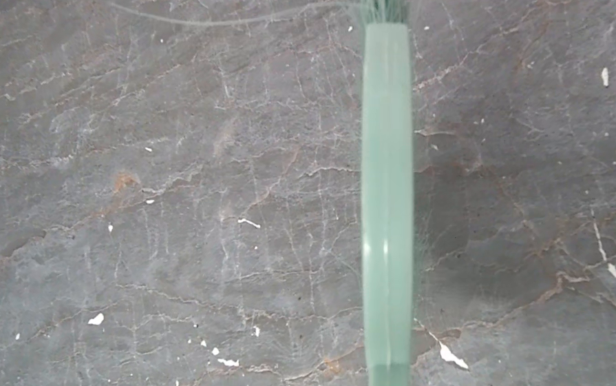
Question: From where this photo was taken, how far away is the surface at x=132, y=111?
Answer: 0.337 metres.

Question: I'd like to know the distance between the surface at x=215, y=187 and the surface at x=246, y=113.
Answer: 0.046 metres.

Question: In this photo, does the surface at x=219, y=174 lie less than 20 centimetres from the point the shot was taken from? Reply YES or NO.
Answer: NO.

